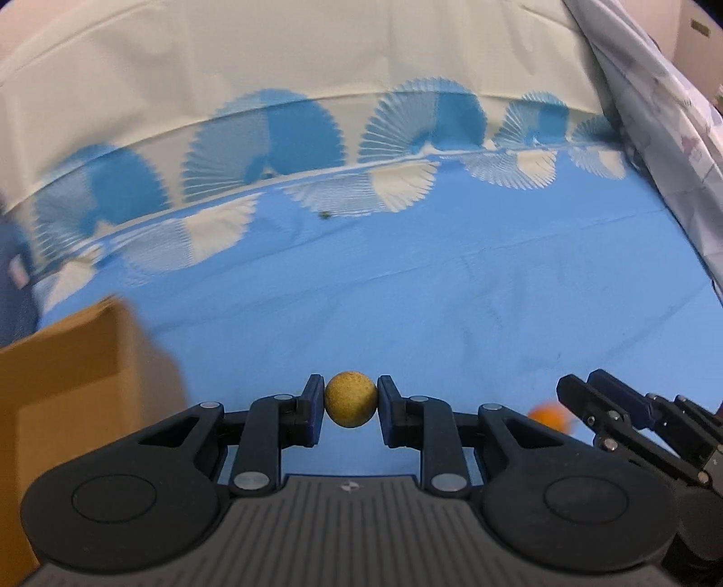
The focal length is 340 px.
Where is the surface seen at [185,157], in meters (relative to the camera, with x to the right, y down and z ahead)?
(-0.257, -0.221, 0.434)

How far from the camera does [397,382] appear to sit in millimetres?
330

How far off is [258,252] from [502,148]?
523 mm

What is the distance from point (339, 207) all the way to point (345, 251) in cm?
9.0

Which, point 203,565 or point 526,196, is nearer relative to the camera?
point 203,565

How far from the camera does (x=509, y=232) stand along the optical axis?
453 millimetres

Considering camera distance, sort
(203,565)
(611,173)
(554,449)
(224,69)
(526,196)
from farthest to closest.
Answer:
(611,173), (526,196), (224,69), (554,449), (203,565)

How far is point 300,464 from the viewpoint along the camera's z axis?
28.5cm

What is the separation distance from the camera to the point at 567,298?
1.253 feet

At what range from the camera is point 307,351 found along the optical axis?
0.354 m

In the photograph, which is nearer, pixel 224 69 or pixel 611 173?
pixel 224 69

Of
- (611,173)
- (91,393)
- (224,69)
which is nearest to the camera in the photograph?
(91,393)

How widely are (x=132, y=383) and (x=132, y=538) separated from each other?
20.6 cm

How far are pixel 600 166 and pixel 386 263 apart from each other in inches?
24.57

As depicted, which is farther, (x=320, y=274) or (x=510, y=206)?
(x=510, y=206)

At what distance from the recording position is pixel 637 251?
1.420ft

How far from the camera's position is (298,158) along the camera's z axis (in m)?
0.508

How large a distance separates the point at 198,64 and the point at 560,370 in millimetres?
619

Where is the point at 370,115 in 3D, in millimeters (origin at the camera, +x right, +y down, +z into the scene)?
(28, -312, 498)

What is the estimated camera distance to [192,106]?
1.278ft

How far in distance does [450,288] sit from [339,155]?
0.300 m

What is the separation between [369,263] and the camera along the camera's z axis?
1.387ft

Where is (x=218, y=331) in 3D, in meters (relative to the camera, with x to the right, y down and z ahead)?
(-0.159, 0.034, 0.371)
